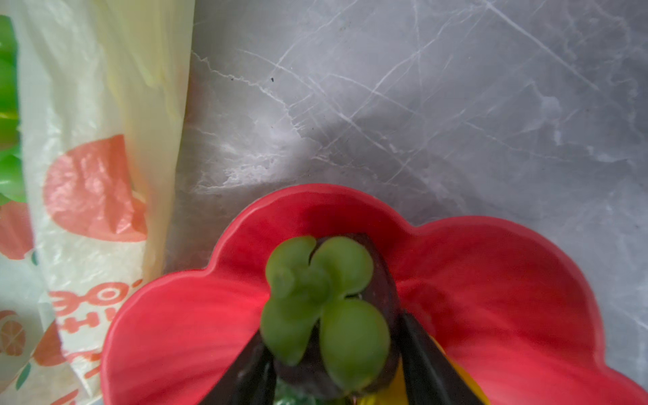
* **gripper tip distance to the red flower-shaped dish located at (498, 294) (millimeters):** 80
